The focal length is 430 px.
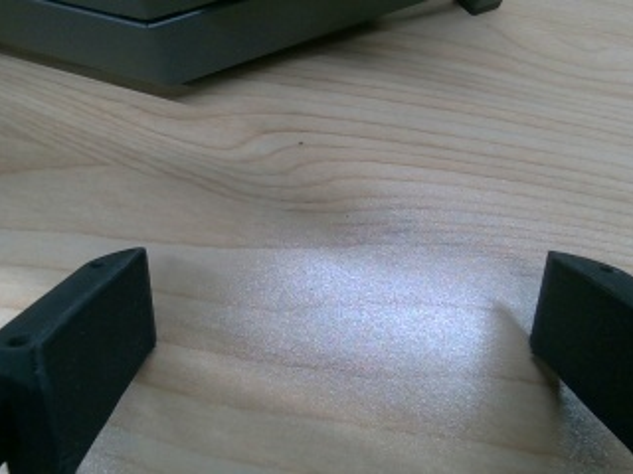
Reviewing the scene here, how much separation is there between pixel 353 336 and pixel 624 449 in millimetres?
42

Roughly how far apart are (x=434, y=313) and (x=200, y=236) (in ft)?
0.139

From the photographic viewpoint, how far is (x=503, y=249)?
0.079 meters

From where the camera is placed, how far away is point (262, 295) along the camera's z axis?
0.072 meters

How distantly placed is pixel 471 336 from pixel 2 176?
0.091 metres

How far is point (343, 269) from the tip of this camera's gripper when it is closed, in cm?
3.8

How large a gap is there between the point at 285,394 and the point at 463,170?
0.181 feet

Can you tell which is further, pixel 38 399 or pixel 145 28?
pixel 145 28

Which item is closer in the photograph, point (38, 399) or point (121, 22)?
point (38, 399)

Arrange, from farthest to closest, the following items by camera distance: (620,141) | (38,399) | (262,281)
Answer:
(620,141) → (262,281) → (38,399)

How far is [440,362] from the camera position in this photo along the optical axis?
6.8 centimetres

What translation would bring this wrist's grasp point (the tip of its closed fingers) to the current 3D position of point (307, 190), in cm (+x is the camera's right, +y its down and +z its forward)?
(-0.7, -1.5, -3.0)

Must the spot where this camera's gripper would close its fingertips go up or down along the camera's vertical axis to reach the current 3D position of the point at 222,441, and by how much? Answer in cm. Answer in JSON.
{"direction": "down", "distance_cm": 2.3}

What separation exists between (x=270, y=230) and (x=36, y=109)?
59 mm

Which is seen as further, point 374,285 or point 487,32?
point 487,32

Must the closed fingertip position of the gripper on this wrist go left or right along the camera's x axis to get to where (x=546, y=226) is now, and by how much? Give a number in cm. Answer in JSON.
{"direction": "right", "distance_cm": 3.8}

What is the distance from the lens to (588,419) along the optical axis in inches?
2.55

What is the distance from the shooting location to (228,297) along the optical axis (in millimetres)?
71

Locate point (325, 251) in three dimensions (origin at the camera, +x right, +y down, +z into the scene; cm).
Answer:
(0.2, 0.3, 7.6)

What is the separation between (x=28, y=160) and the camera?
0.083 metres

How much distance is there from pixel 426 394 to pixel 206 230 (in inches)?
1.80

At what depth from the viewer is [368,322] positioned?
0.070 meters

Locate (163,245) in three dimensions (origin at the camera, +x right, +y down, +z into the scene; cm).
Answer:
(-2.7, 0.2, 7.5)

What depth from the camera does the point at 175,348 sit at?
2.62 inches

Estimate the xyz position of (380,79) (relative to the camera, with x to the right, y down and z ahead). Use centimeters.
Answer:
(1.5, -3.6, 9.9)

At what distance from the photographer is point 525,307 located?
7.3cm

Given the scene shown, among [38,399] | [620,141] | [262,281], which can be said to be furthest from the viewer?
[620,141]
